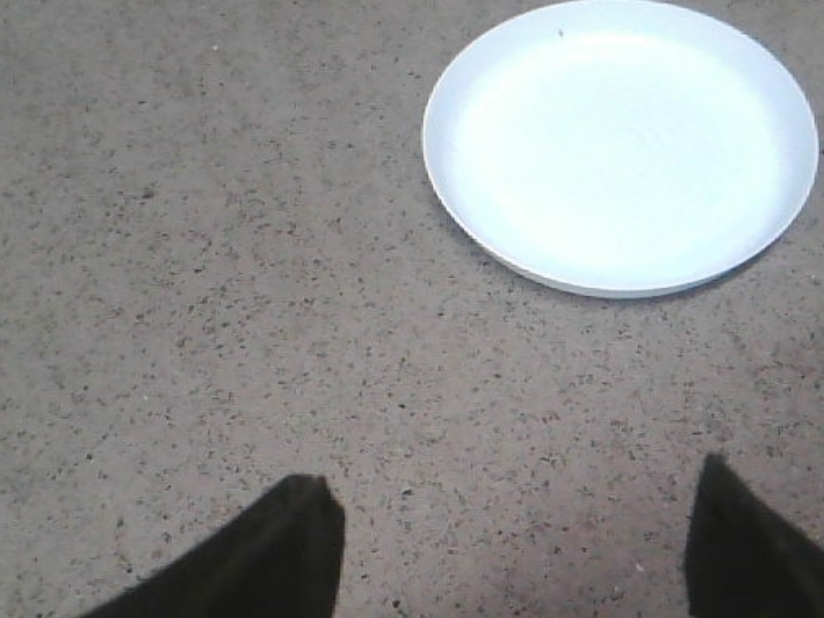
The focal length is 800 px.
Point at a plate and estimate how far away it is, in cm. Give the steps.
Pixel: (620, 146)
Endpoints: (424, 147), (818, 147)
Span in pixels = 818 - 424 = 394 px
Actual span ≈ 18.1 cm
Depth = focal length × actual span / span in pixels = 800 × 18.1 / 394 = 36.8 cm
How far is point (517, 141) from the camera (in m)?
0.394
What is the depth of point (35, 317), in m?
0.352
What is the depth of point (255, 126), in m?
0.408
